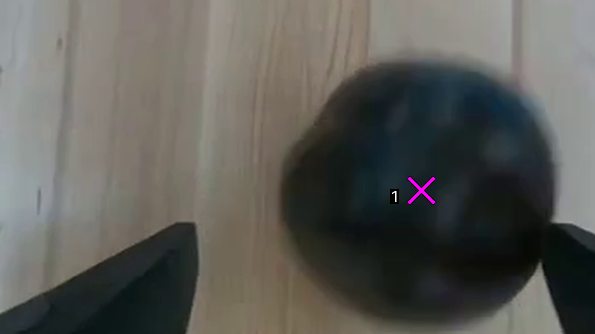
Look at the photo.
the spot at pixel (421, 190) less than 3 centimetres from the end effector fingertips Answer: yep
